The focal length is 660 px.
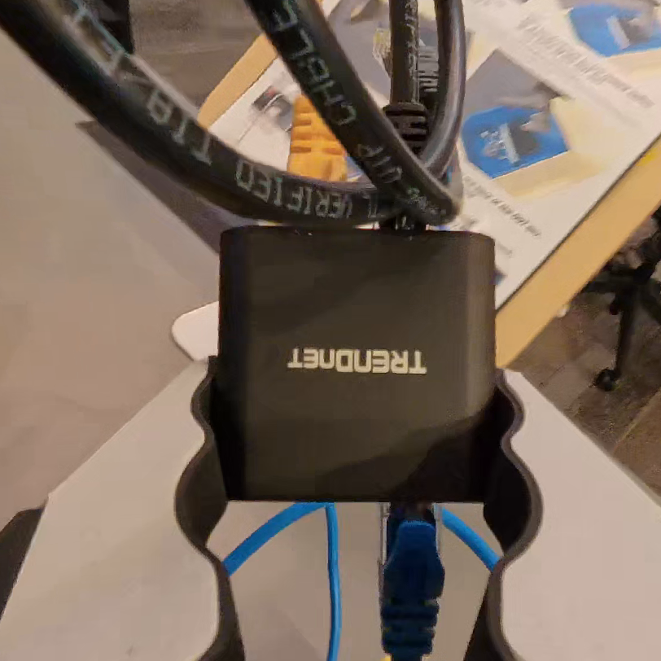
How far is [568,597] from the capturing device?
0.073 metres

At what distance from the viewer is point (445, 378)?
11.8 centimetres

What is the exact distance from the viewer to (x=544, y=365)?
194.9 cm

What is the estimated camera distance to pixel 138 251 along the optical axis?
0.721 metres

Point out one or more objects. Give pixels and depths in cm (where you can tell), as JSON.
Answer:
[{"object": "orange cord", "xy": [312, 146]}, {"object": "blue cord", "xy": [409, 595]}, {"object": "switch", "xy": [356, 366], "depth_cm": 11.8}, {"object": "printed sheet", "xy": [549, 28], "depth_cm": 52.7}]

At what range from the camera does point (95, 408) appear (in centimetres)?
55.8

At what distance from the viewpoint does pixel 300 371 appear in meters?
0.118

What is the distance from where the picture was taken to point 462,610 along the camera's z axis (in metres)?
0.507
